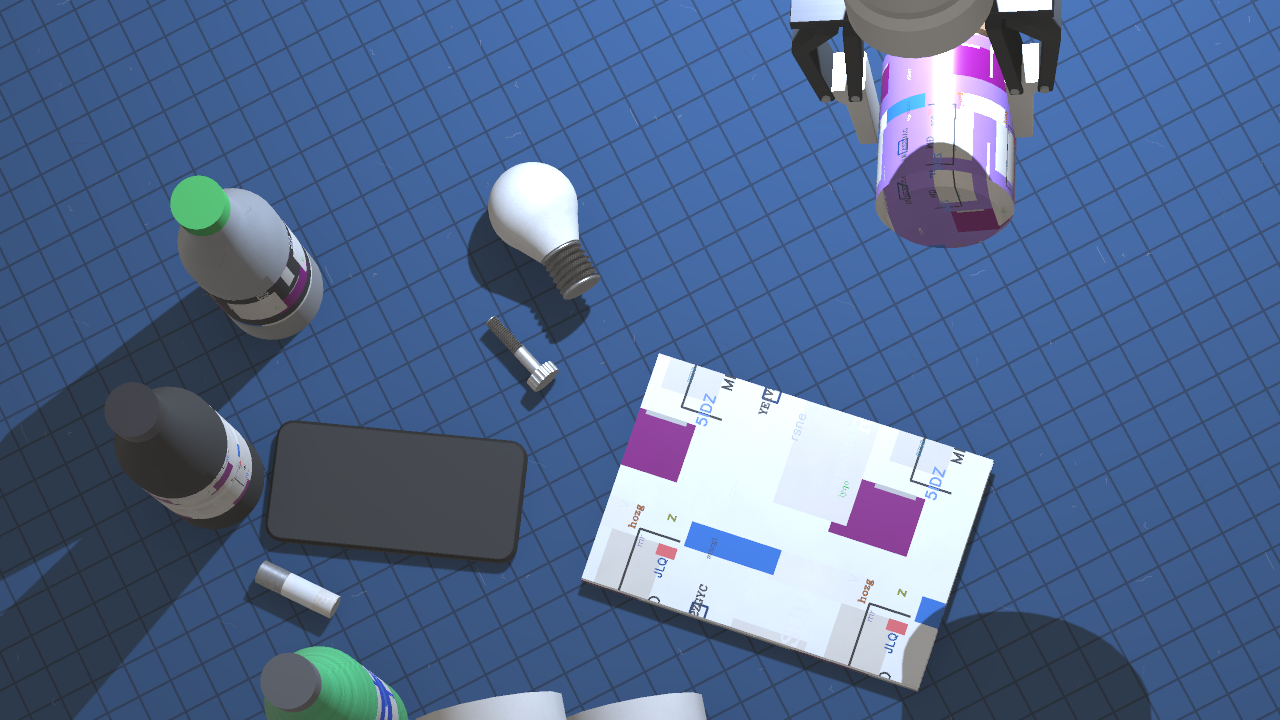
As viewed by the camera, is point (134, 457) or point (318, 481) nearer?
point (134, 457)

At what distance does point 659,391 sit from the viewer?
8.093 feet

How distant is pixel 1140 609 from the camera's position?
242.5cm

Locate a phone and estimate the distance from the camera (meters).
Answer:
[396, 491], 2.471 meters

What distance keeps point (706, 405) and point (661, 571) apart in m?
0.101

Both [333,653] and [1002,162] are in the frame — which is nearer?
[1002,162]

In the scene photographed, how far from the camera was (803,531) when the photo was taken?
244.3cm

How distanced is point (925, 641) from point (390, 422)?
1.122 feet

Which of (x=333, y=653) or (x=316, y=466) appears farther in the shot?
(x=316, y=466)

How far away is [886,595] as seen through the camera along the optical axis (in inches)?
95.72

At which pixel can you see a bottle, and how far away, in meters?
[184,454], 2.327 meters

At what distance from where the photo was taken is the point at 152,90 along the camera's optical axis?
254.1 centimetres

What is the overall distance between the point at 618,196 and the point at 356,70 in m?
0.178

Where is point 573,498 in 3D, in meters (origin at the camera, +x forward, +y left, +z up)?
(2.469, 0.039, -0.081)

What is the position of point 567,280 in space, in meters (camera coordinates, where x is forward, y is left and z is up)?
(2.460, 0.042, 0.046)

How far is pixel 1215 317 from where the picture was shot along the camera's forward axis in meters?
2.454

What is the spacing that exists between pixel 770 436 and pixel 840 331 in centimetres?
7.6

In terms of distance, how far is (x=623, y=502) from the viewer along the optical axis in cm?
245.6

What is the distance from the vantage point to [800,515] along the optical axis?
244.5cm
